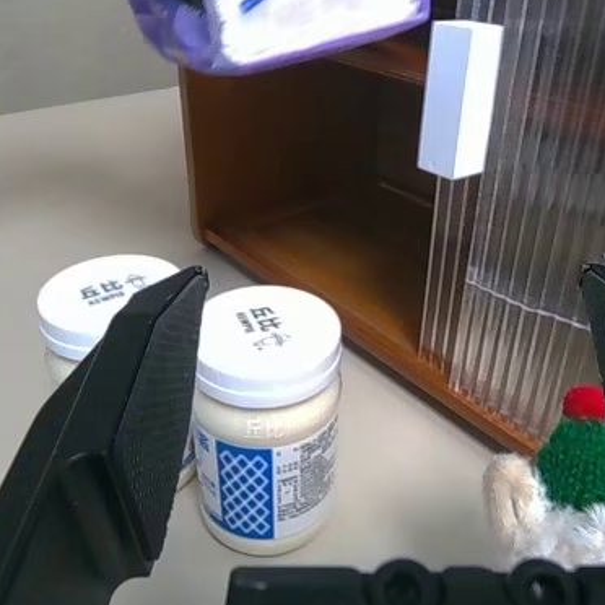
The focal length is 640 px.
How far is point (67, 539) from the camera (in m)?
0.07
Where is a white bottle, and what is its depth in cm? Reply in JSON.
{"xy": [265, 402], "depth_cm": 20.7}
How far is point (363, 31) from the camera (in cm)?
24.8
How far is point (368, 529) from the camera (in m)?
0.25
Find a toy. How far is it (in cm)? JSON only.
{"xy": [566, 508], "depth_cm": 16.9}
